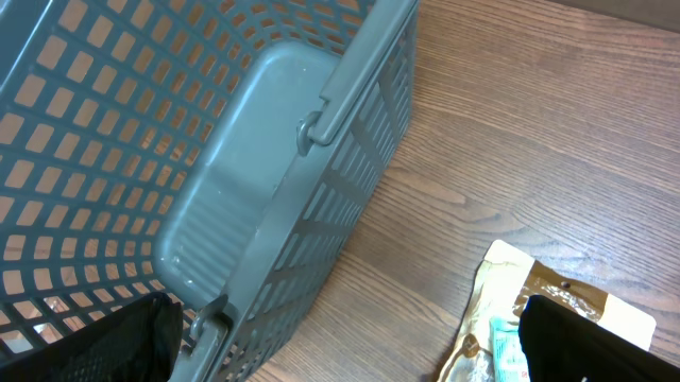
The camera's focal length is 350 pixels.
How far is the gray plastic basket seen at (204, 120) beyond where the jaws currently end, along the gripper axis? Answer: 14 in
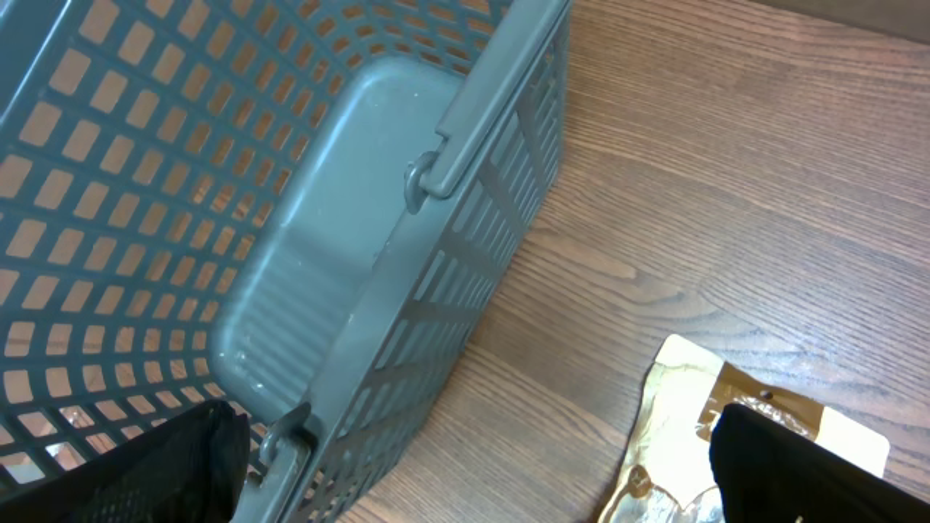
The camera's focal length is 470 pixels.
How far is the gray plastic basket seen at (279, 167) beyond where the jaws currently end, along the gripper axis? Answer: 14 in
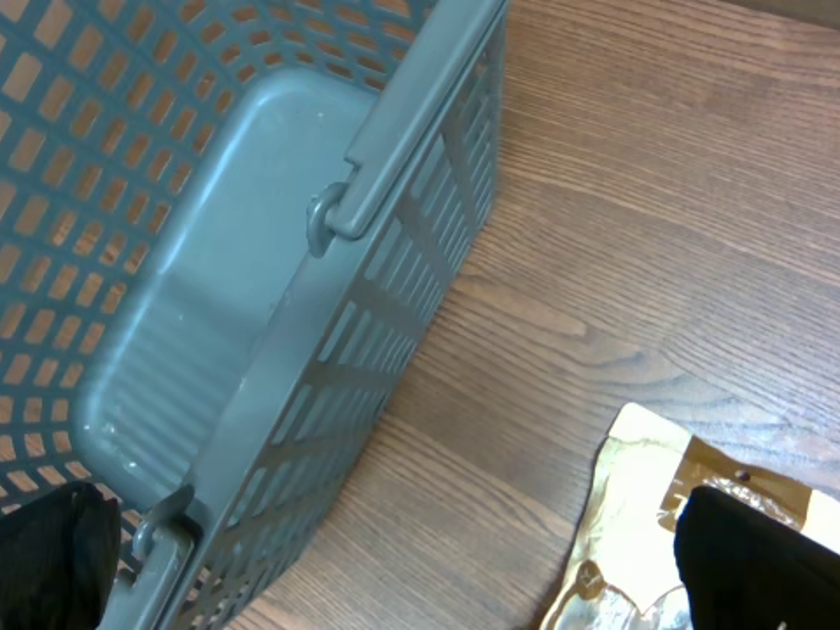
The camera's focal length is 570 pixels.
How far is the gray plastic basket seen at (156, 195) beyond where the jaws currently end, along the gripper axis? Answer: 14 in
